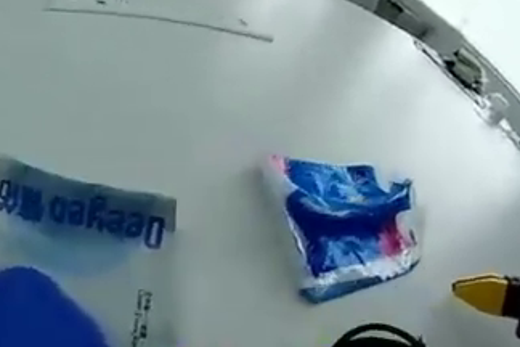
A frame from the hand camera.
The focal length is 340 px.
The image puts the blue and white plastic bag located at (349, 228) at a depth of 22.6 centimeters.
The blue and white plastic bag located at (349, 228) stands 3.5 centimeters high.
